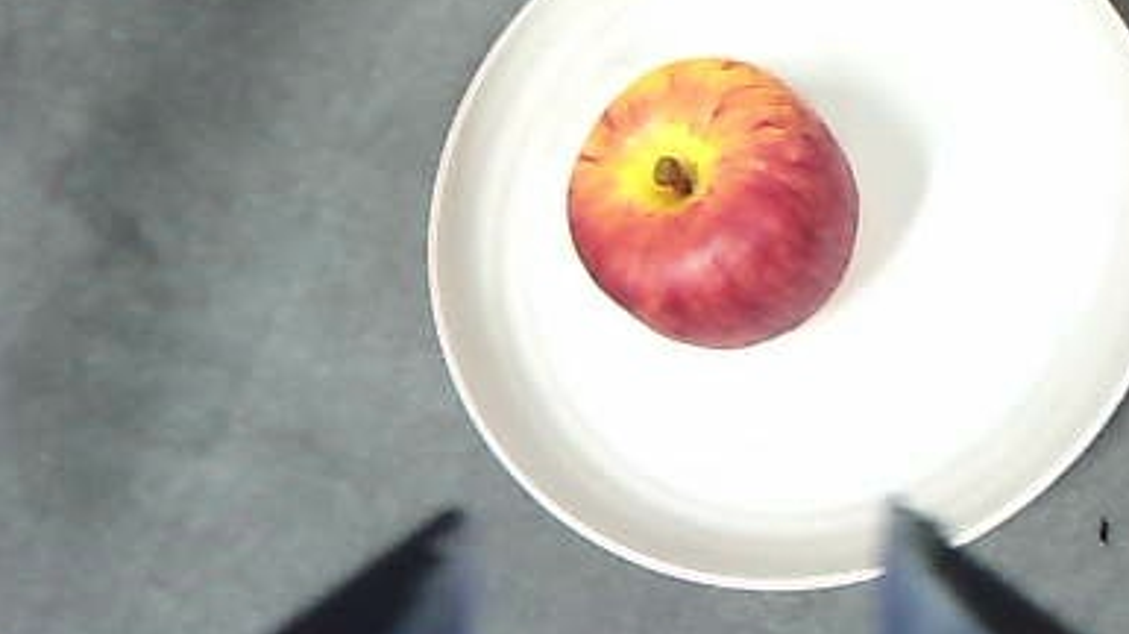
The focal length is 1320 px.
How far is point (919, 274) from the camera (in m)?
0.37
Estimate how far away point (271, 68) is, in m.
0.44
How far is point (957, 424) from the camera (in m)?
0.35
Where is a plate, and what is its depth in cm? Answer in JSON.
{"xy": [983, 89], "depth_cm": 37.1}
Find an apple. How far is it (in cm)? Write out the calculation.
Location: (711, 177)
Opposite edges: (612, 103), (817, 308)
Size in pixels = √((817 − 612)² + (308 − 103)²) = 290 px
Real size ≈ 7.3 cm
Distance = focal length × real size / size in pixels = 1320 × 7.3 / 290 = 33.2 cm
